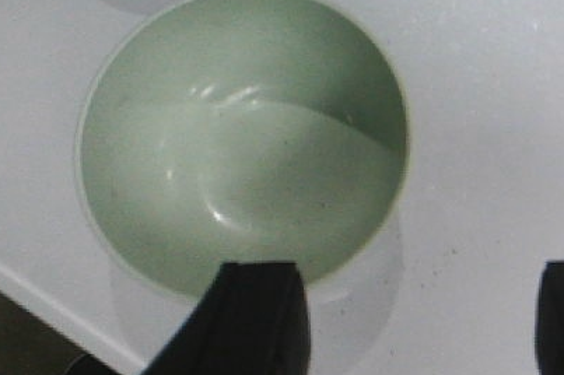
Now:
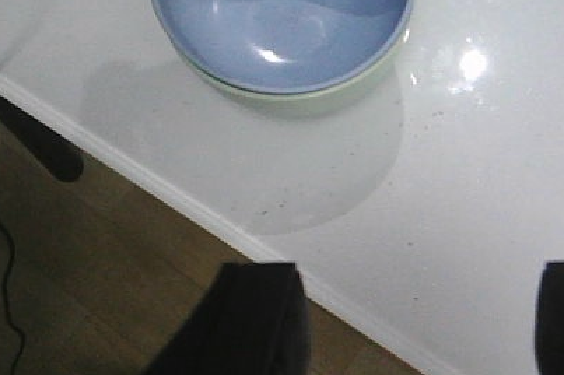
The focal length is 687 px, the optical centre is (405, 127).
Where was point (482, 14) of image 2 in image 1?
[507, 106]
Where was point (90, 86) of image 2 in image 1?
[12, 225]
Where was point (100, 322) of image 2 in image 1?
hidden
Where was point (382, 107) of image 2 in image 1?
[381, 249]
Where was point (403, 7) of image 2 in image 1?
[404, 162]
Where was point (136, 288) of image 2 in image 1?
hidden
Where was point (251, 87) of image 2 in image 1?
hidden
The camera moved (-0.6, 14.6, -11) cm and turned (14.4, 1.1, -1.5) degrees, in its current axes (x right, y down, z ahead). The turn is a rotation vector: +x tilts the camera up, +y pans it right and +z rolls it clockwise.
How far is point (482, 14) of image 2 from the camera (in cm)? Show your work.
Match in image 1: (507, 106)
Lens distortion: small
Corrected for the turn = (507, 106) rotated by (-14.4, -1.1, 1.5) degrees = (494, 284)
Shift in y = 284 - 14 = 270 px
Pixels from centre = 284 - 127 = 157 px
Depth = (focal length * move down - pixels from centre * move ahead) / shift = (687 * 14.6 - 157 * (-11)) / 270 = (10030.2 - (-1727)) / 270 = 11757.2 / 270 = 43.5 cm
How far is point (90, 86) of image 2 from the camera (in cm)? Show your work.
Match in image 1: (12, 225)
Lens distortion: small
Corrected for the turn = (12, 225) rotated by (-14.4, -1.1, 1.5) degrees = (-39, 402)
Shift in y = 402 - 86 = 316 px
Pixels from centre = 402 - 127 = 275 px
Depth = (focal length * move down - pixels from centre * move ahead) / shift = (687 * 14.6 - 275 * (-11)) / 316 = (10030.2 - (-3025)) / 316 = 13055.2 / 316 = 41.3 cm
